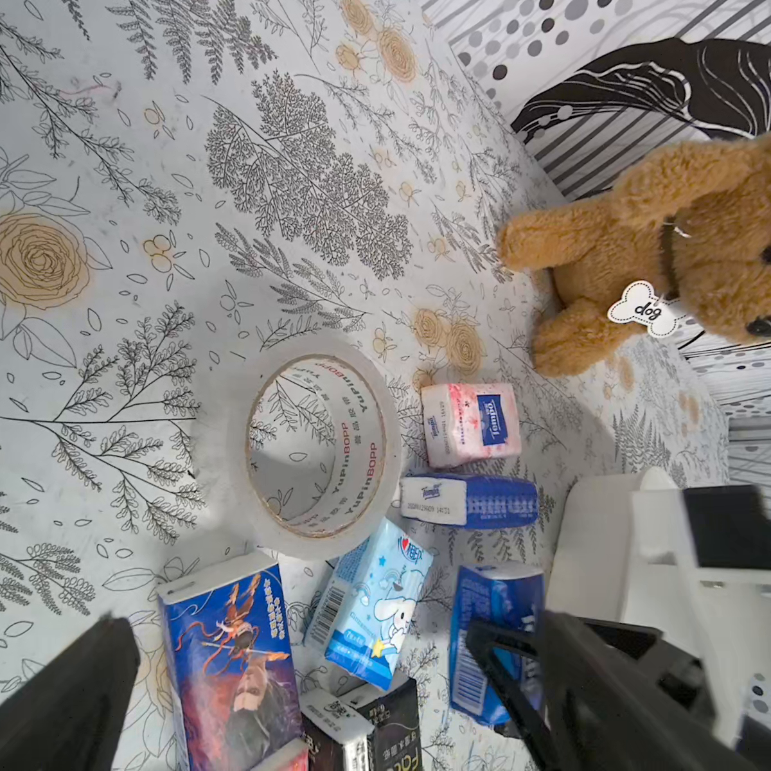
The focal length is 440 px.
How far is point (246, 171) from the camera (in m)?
0.25
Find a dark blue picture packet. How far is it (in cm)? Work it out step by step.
Location: (230, 653)
Endpoints: (172, 677), (292, 657)
Apparent size = √((292 - 172)² + (677 - 657)²) = 122 px
Actual size ≈ 5.2 cm
Distance from the camera = focal length × actual size / apparent size = 440 × 5.2 / 122 = 18.8 cm
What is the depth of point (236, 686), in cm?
18.2
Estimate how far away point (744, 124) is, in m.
0.38
